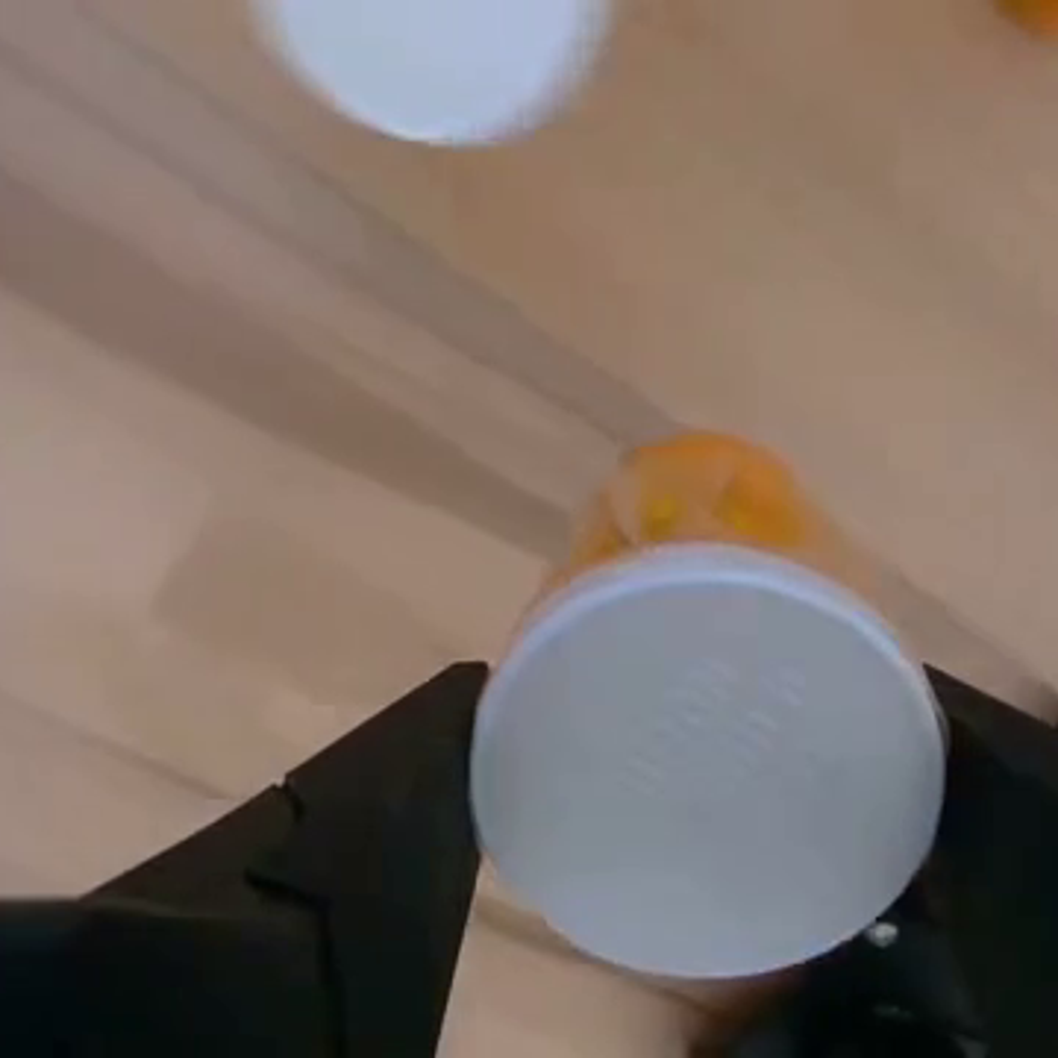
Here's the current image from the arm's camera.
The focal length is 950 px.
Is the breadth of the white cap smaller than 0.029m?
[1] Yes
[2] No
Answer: 2
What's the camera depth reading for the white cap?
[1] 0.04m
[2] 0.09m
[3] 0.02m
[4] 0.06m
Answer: 2
